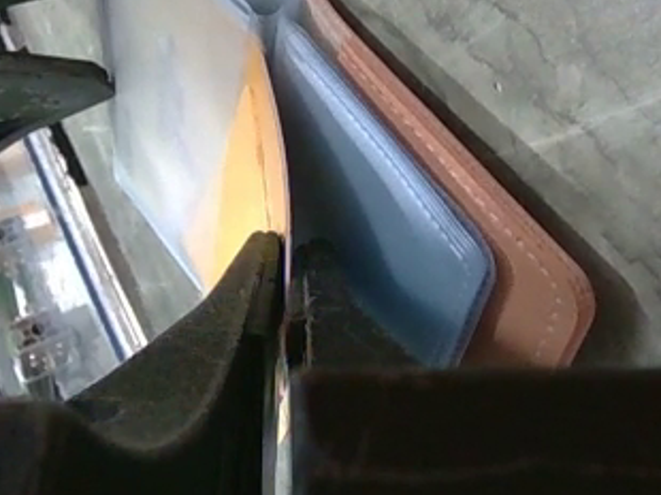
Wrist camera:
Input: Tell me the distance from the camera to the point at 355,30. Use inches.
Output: 5.5 inches
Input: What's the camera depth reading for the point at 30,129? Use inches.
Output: 8.4 inches
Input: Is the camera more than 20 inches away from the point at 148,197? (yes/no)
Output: No
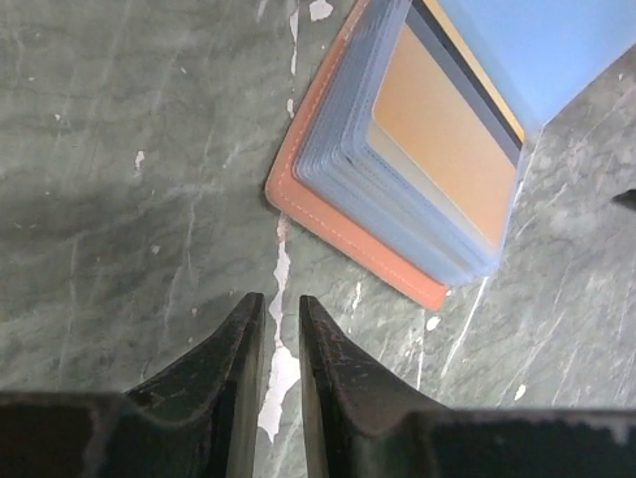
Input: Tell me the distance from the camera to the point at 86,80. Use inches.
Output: 4.8 inches
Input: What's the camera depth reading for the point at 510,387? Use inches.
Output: 11.5 inches
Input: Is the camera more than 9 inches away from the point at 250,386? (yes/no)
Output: No
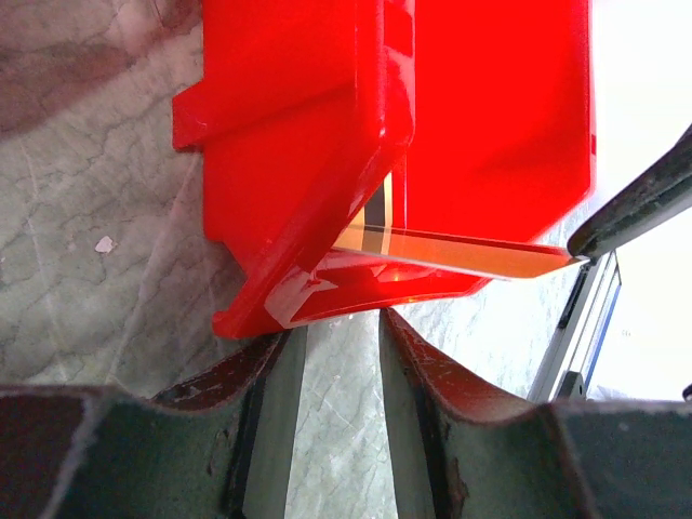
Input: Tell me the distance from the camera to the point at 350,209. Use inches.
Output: 3.2 inches
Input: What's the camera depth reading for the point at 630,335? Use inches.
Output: 21.4 inches
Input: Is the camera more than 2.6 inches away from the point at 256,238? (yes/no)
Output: Yes
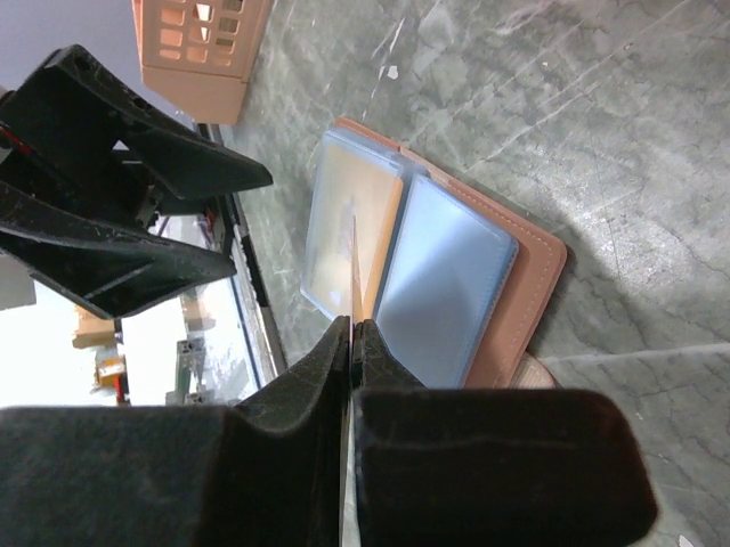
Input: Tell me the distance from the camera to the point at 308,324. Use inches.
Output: 13.0 inches
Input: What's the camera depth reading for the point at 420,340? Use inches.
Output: 7.3 inches
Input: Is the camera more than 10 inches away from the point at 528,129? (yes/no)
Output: No
